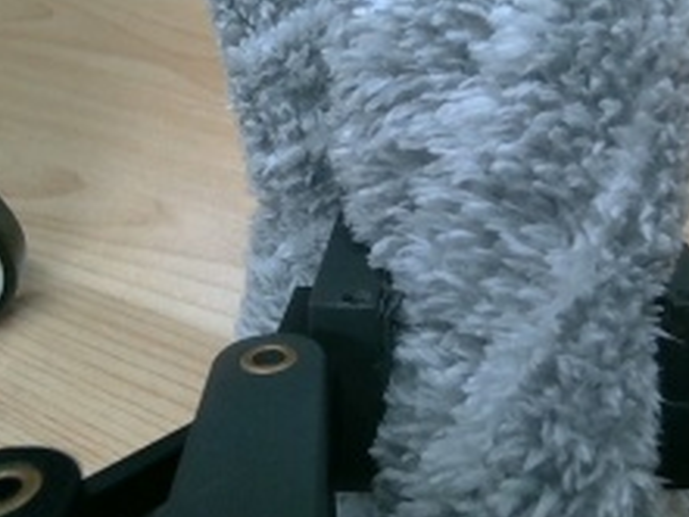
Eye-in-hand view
Report the depth value at the spot at (148, 169). I need it in centimetres.

22.1 centimeters

I want to know how far the spot at (456, 20) is from the camera. I need it in centimetres.

7.3 centimeters

Depth check: which is nearer the camera, the spot at (70, 272) or the spot at (453, 474)?

the spot at (453, 474)

